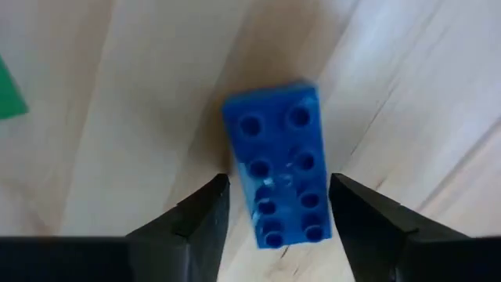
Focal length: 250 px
1. To bring the green block at (x=12, y=105) and the gripper together by moving only the green block at (x=12, y=105), which way should it go in the camera view: left or right?
A) left
B) right
B
2. A crop window is centered on the green block at (x=12, y=105). To re-center it on the blue block at (x=272, y=114), which way should it slide, right or left?
A) left
B) right
B
